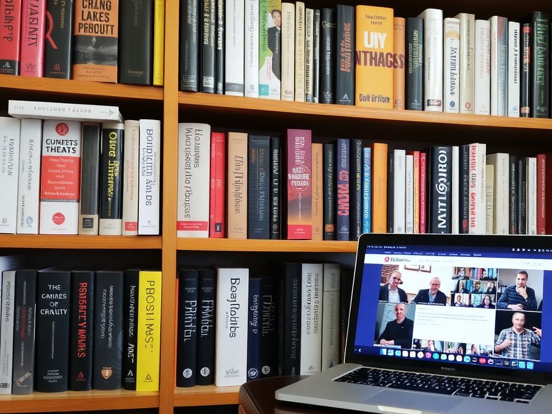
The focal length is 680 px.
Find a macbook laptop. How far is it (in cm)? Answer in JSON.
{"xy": [457, 332], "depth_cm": 97.9}
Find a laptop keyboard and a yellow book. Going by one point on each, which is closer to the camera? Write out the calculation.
Laptop keyboard: pixel (442, 384), depth ≈ 90.0 cm
Yellow book: pixel (149, 331), depth ≈ 115.3 cm
Depths: 90.0 < 115.3
Answer: laptop keyboard
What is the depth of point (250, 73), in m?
1.204
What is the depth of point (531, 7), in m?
1.385
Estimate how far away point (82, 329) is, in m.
1.141
